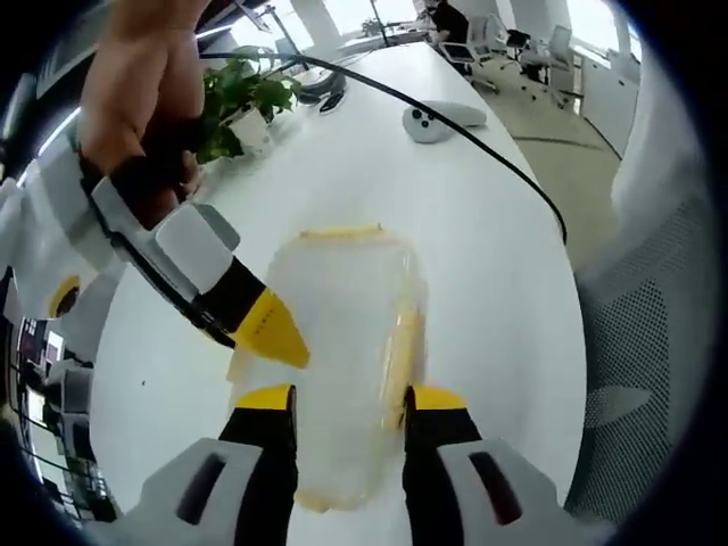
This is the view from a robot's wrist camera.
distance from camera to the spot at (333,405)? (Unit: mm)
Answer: Depth: 181 mm.
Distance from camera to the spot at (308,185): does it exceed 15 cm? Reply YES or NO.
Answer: YES
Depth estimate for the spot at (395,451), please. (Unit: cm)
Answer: Close to 14.7 cm.
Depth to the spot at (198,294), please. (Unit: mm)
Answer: I'd estimate 72 mm.
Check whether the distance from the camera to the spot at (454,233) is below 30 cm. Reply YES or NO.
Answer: YES
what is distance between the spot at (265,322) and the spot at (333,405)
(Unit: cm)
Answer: Straight line: 12.7 cm.
